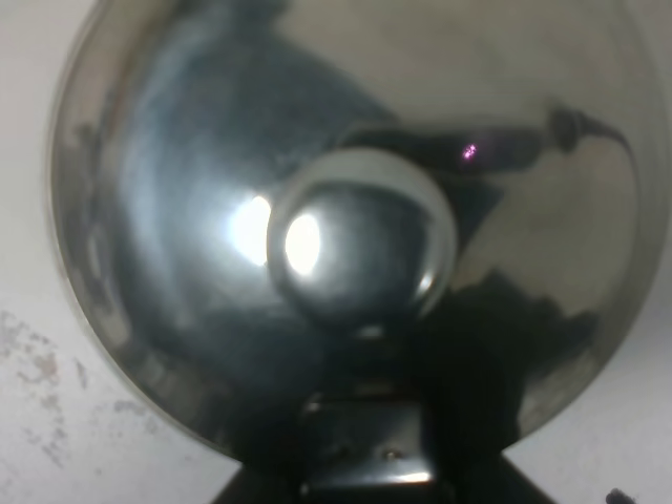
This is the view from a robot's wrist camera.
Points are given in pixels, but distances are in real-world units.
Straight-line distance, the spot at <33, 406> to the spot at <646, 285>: 7 in.
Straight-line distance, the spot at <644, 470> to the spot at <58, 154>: 7 in.
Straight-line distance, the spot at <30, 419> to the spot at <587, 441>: 6 in.
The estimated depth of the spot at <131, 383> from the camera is 7 in.
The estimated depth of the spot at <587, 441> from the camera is 7 in.
